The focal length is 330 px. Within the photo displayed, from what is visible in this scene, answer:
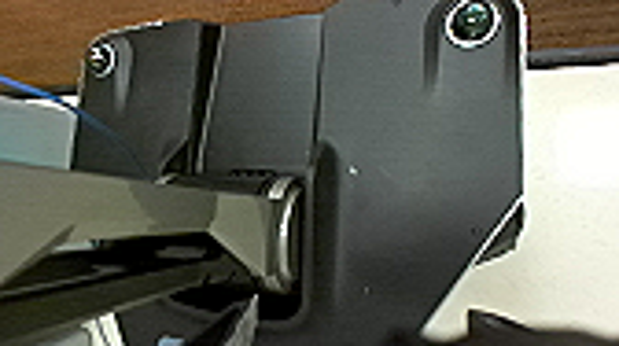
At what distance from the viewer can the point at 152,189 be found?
203mm

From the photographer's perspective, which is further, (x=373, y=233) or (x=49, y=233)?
(x=373, y=233)

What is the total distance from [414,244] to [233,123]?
29.9 centimetres

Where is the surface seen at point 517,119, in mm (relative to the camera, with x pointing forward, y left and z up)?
(357, -224, 57)

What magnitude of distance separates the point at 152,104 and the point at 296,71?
22.6 centimetres

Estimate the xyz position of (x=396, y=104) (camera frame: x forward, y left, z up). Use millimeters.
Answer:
(392, -103, 80)

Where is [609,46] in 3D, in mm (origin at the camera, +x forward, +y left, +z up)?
(533, -484, 205)

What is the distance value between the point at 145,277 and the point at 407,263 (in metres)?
0.266

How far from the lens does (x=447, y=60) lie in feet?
1.245

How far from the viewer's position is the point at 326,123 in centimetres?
41.0

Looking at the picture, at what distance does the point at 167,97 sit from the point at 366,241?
35.5cm

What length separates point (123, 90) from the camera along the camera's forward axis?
523 millimetres

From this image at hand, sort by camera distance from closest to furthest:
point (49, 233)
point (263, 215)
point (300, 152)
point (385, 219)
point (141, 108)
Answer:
point (49, 233) < point (263, 215) < point (385, 219) < point (300, 152) < point (141, 108)

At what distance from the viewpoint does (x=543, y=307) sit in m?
0.559

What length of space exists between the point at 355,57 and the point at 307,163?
0.482 ft

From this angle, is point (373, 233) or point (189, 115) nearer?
point (373, 233)

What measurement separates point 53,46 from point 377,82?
105.6 centimetres

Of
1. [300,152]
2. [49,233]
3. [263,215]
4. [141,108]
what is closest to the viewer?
[49,233]

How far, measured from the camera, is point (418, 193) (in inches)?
14.80

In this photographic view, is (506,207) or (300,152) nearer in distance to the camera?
(506,207)

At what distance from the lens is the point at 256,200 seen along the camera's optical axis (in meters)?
0.323

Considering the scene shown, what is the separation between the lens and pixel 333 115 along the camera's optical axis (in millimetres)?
409

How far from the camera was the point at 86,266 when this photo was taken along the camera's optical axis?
0.214 m
